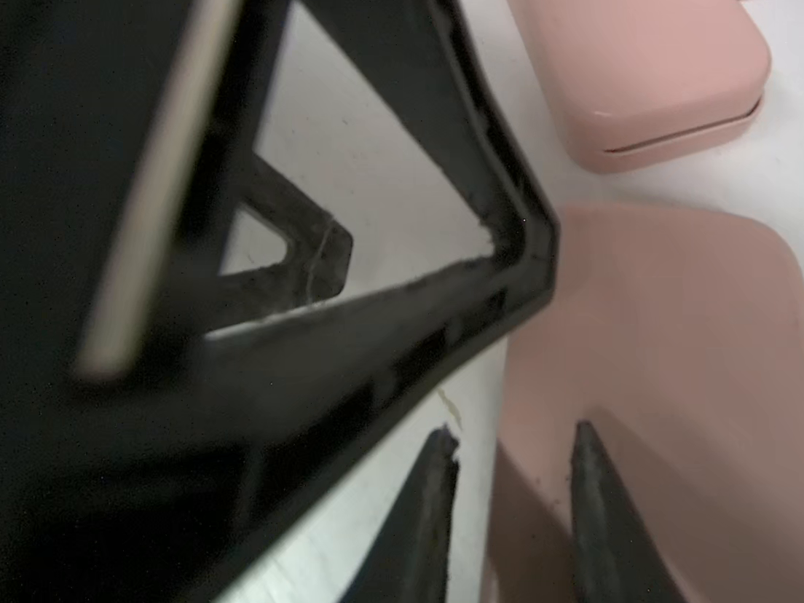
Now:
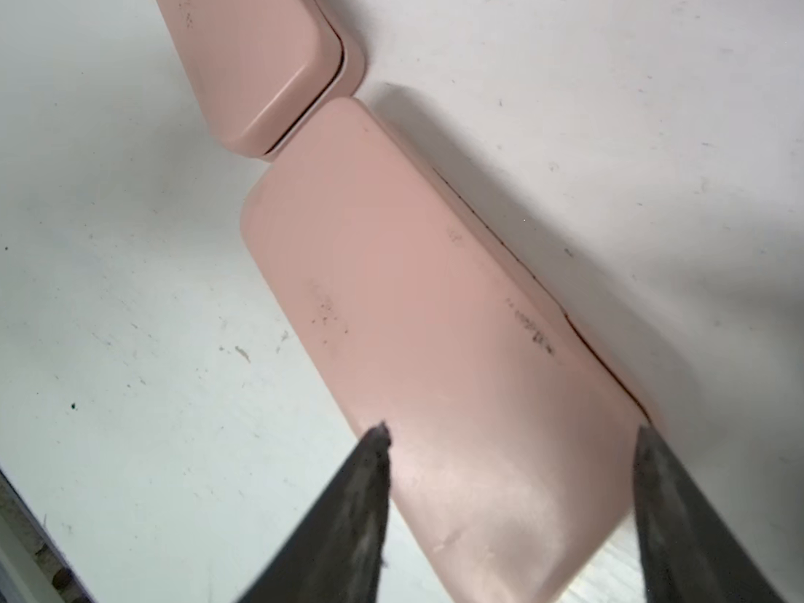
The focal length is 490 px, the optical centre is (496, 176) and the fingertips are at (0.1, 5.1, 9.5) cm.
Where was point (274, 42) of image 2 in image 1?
[700, 36]
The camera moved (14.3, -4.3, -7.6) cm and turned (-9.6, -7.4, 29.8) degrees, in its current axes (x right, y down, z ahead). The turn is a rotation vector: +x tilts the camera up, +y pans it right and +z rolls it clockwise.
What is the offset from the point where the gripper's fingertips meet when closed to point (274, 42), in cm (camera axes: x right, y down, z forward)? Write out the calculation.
Same point in image 1: (700, 36)
Lens distortion: small
Without the rotation = (700, 36) rotated by (9.6, 7.4, -29.8) degrees = (661, -181)
Disparity in x = 661 − 274 = 387 px
Pixels from centre = 661 − 496 = 165 px
Depth = (focal length × move right − pixels from centre × move ahead) ÷ disparity = (490 × 14.3 − 165 × (-7.6)) ÷ 387 = (7007 − (-1254)) ÷ 387 = 8261 ÷ 387 = 21.3 cm
Right of the camera ≈ -9.7 cm
Down from the camera ≈ -5.4 cm
From the fingertips = (right, down, depth) − fingertips = (-9.7, -5.4, 21.3) − (0.1, 5.1, 9.5) = (-9.8, -10.5, 11.8) cm
If I closed now, would that point be between the fingertips? no
